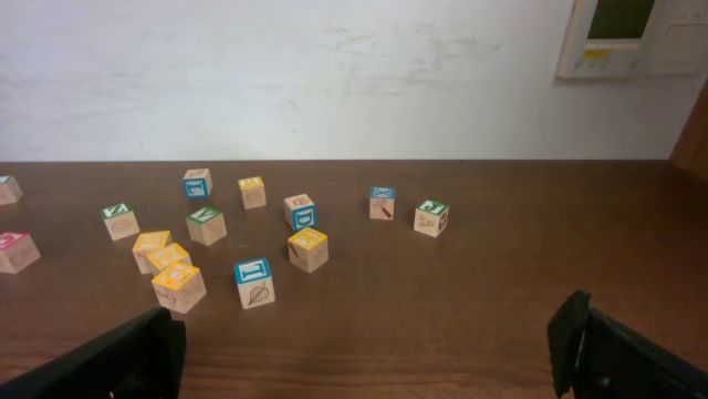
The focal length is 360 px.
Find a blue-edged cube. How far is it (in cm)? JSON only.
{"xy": [301, 210], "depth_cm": 42.9}
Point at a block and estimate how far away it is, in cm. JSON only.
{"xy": [178, 283], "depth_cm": 31.4}
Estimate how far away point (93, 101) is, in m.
0.575
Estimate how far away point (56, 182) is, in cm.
55.4
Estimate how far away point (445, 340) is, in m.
0.296
